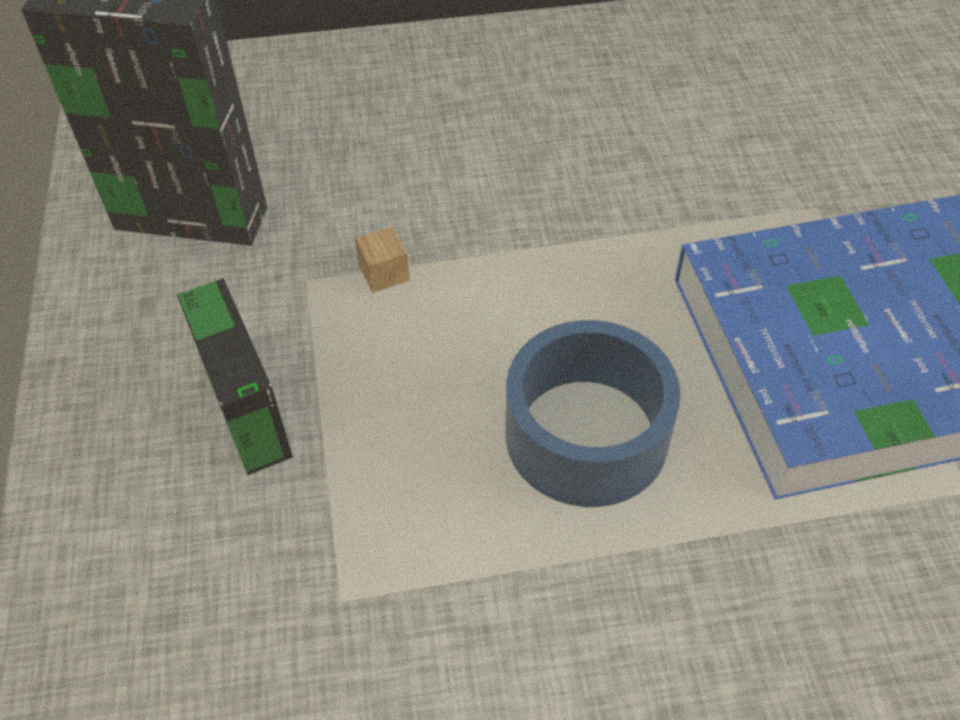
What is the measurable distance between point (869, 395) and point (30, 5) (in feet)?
1.66

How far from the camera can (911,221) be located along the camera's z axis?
645 mm

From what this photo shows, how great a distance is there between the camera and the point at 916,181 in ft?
2.35

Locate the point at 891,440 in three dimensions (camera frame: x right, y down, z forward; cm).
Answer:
(21.9, 4.3, 54.8)

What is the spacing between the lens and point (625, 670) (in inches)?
20.07

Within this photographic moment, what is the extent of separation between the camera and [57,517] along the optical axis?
566 millimetres

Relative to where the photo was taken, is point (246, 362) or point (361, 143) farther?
point (361, 143)

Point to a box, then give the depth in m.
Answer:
(236, 376), 0.534 m

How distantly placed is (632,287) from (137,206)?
32.7 centimetres

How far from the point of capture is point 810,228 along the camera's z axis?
0.64 m

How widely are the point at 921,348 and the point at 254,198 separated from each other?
0.42 meters

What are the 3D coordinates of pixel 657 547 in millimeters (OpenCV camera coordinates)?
(95, 100, 550)

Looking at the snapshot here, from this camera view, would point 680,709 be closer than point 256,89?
Yes

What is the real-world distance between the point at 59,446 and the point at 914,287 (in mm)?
511

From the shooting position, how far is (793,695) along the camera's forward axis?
0.50 metres

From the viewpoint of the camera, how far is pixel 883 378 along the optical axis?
572mm

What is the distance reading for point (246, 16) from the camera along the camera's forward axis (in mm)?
957

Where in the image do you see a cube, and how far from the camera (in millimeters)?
(382, 259), 642 millimeters

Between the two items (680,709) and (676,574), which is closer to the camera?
(680,709)
